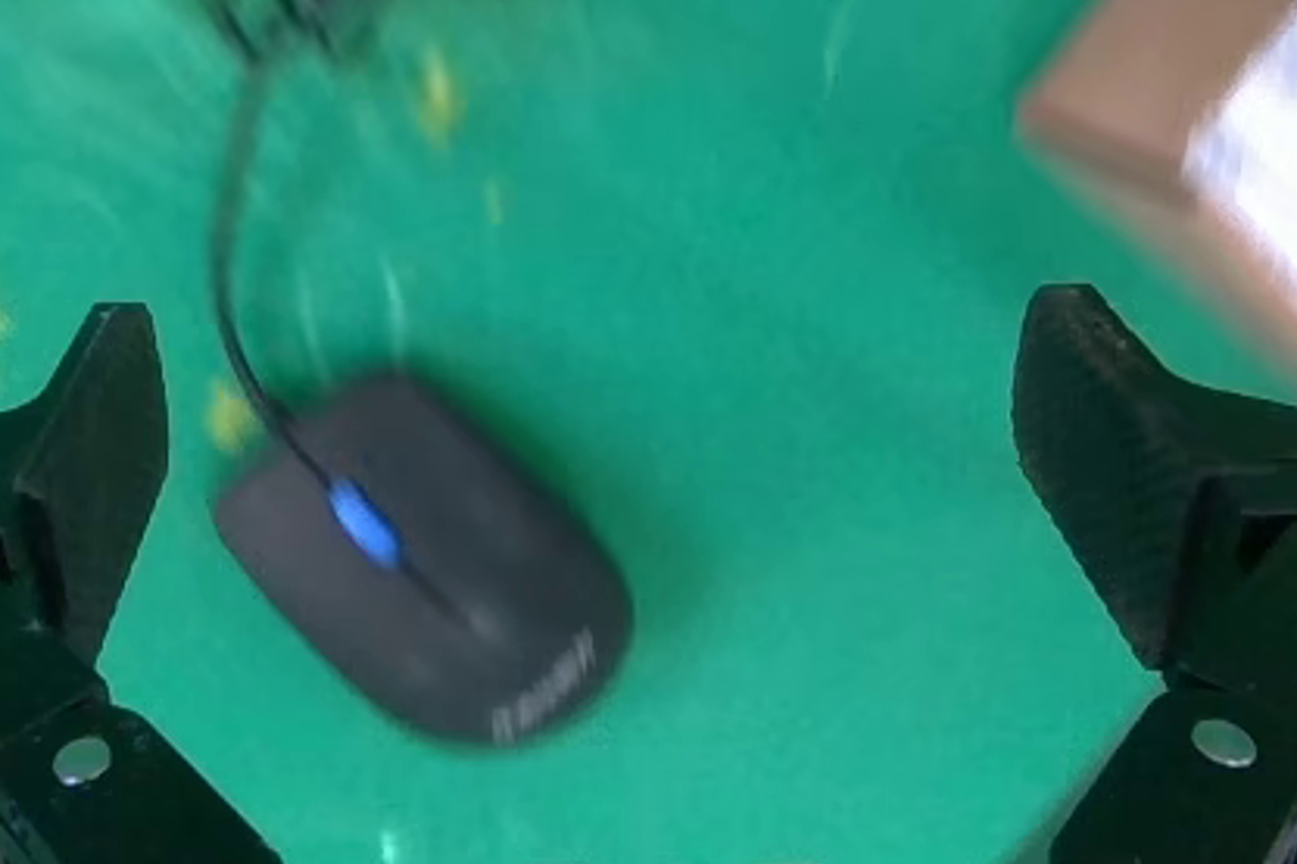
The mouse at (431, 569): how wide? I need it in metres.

0.062 metres.

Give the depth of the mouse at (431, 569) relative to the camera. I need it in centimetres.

30.1 centimetres.

